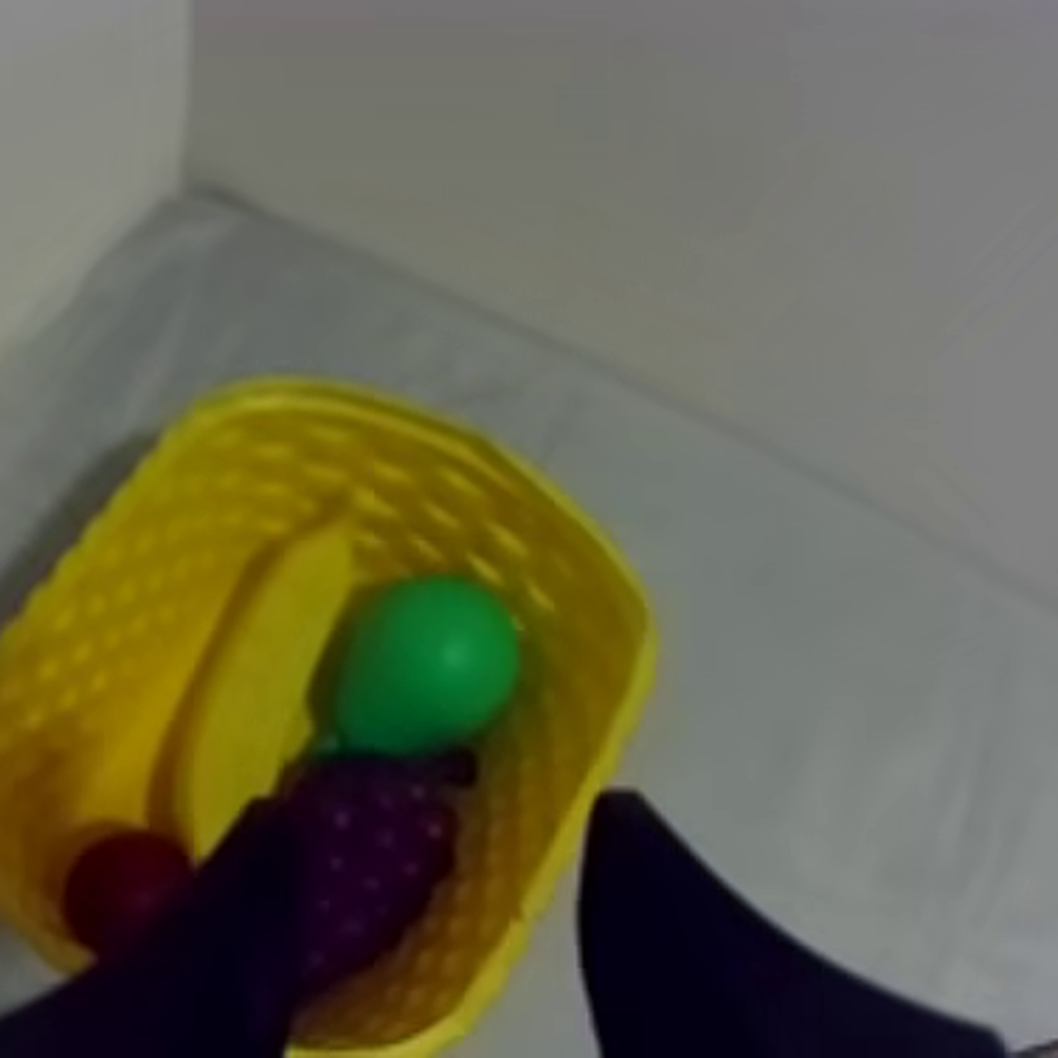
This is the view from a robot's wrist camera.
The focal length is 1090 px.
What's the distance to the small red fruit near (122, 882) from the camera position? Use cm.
I'd say 33.0 cm.
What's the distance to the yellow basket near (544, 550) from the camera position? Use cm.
I'd say 41.1 cm.
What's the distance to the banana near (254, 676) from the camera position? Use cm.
I'd say 41.8 cm.
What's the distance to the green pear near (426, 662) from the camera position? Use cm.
I'd say 40.1 cm.
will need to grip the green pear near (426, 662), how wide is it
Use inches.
I'd put it at 2.6 in.
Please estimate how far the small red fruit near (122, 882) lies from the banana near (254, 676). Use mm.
Best guess: 109 mm.
